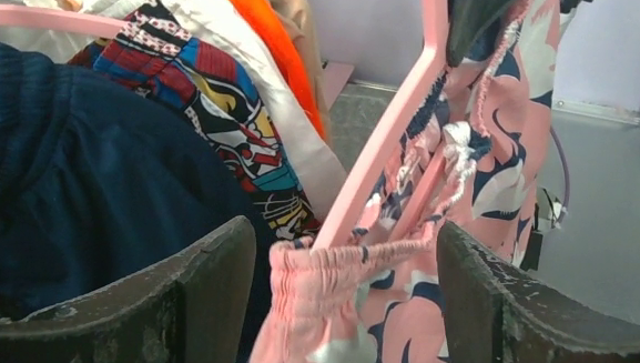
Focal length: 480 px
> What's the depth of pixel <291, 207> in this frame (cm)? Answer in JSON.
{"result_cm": 50.6}
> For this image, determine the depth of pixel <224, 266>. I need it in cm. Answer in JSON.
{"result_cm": 11.6}
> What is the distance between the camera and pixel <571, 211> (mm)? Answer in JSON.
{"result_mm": 729}
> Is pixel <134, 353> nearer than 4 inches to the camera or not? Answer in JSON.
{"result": true}
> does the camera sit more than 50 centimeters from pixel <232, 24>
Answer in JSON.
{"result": false}
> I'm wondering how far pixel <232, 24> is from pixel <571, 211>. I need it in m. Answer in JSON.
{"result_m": 0.602}
